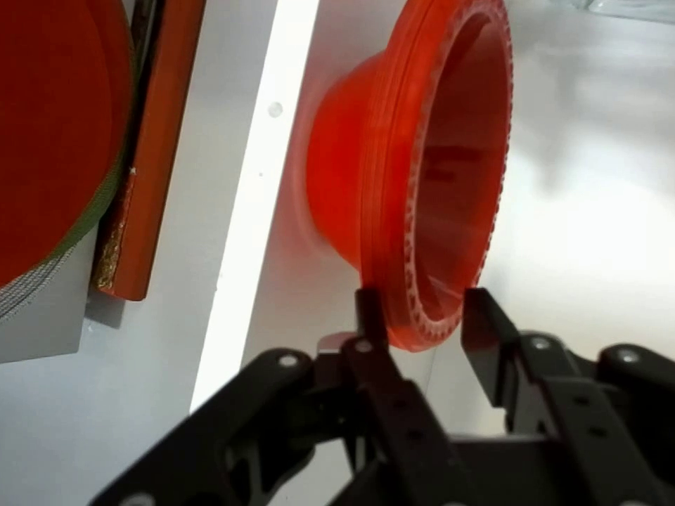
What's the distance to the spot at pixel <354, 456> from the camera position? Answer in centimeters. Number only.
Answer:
11.4
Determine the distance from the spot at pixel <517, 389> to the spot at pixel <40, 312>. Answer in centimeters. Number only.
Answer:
55.5
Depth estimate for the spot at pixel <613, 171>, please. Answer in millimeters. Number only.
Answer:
411
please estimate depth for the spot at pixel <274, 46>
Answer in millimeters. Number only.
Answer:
204
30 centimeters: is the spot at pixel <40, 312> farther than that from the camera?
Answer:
yes
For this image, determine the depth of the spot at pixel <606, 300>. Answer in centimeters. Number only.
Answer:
40.7
